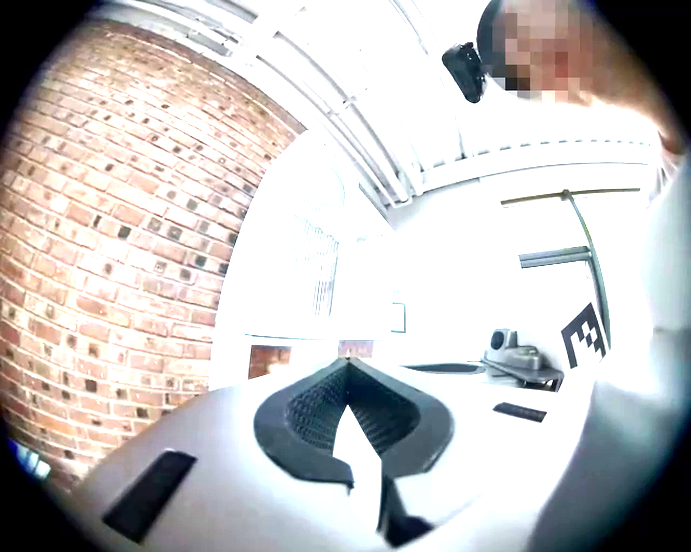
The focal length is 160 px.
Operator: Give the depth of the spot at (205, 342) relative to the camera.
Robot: 42.3 cm
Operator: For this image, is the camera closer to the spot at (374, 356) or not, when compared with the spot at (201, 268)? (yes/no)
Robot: no
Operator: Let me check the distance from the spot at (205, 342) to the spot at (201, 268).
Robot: 24.7 cm
